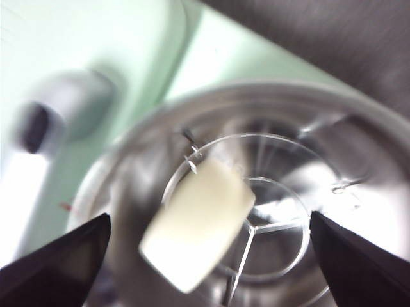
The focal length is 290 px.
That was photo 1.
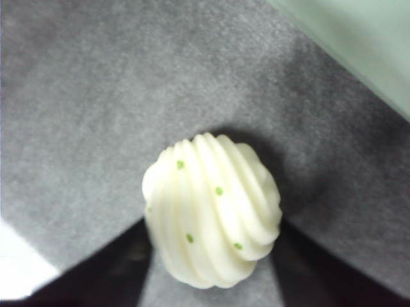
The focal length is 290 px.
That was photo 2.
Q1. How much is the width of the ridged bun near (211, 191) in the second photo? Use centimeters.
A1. 4.7

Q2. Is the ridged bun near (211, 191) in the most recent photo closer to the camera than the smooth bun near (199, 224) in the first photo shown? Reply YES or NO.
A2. YES.

